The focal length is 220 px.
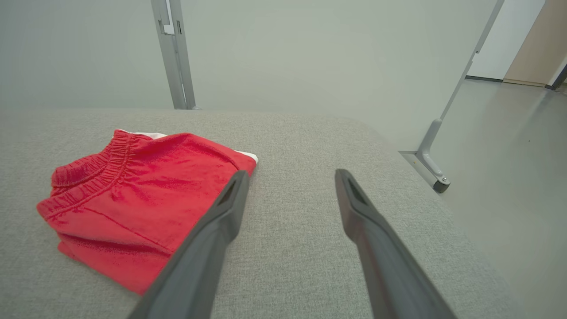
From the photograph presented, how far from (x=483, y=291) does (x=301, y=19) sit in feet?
2.253

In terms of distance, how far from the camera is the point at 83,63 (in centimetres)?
59.5

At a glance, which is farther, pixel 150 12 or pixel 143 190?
pixel 150 12

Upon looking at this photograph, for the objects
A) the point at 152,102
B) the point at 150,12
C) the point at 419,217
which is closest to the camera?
the point at 419,217

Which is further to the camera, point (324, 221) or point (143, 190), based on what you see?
point (324, 221)

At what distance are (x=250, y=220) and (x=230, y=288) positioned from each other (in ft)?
0.228

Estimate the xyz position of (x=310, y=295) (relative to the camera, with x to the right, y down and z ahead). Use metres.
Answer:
(0.026, 0.119, 0.189)

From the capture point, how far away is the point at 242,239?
220 millimetres

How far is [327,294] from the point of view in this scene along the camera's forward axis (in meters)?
0.191

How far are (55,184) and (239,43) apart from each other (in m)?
0.573

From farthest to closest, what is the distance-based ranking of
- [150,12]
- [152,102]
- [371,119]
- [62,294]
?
[371,119], [152,102], [150,12], [62,294]

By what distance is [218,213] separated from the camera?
80 mm

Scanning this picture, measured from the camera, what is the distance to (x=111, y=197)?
0.201 meters

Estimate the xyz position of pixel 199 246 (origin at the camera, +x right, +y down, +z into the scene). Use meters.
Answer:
(-0.026, 0.027, 0.068)

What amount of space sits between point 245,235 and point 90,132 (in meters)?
0.315

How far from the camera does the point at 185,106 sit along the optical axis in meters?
0.712

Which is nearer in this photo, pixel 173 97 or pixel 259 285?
pixel 259 285

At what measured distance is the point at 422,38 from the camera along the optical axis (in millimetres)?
679

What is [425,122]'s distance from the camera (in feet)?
2.901

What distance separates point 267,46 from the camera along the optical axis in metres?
0.641

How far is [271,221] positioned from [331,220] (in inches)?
2.71

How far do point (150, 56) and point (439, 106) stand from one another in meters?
1.034

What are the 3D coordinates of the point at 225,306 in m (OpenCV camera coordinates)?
(-0.046, 0.120, 0.175)
